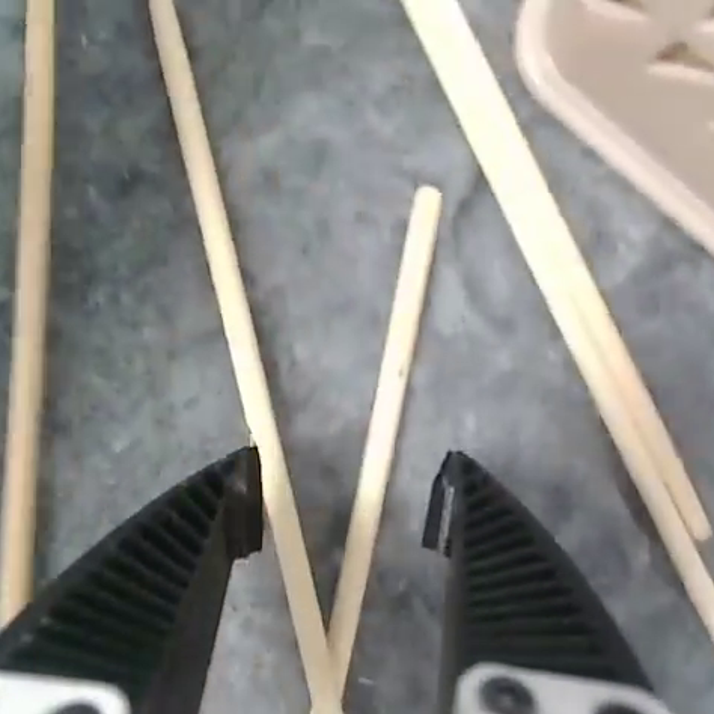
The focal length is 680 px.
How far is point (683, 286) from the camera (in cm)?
15.2
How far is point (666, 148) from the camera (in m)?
0.141
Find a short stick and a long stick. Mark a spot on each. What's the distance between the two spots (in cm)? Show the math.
Short stick: at (392, 363), depth ≈ 14.8 cm
Long stick: at (211, 256), depth ≈ 14.6 cm
Offset in the image plane ≈ 4.5 cm
Depth offset = 14.8 - 14.6 = 0.2 cm
Straight-line distance = √(offset in the image plane² + depth offset²) = √(4.5² + 0.2²) = 4.5 cm
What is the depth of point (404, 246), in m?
0.149
